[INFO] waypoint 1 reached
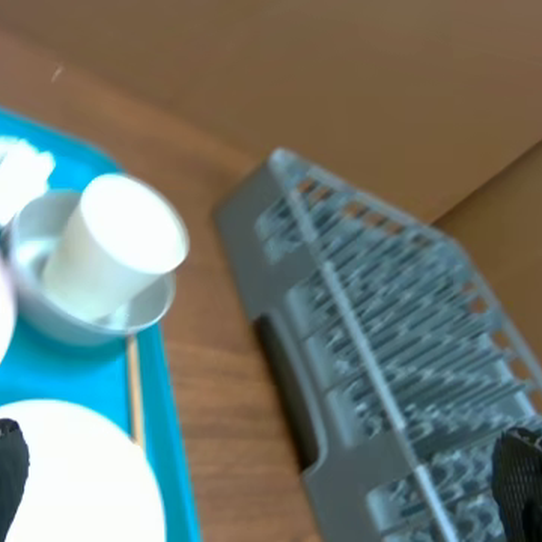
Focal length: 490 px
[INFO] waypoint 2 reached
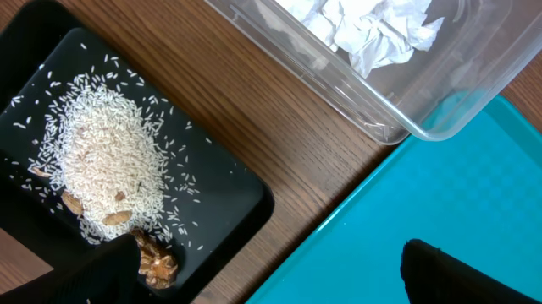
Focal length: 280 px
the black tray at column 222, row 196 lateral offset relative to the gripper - Left by 51 millimeters.
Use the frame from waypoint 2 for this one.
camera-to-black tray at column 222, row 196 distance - 285 millimeters.
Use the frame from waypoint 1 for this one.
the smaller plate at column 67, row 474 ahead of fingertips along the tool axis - 116 millimeters.
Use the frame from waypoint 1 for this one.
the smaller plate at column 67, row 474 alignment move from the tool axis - Left by 104 millimeters / down by 141 millimeters.
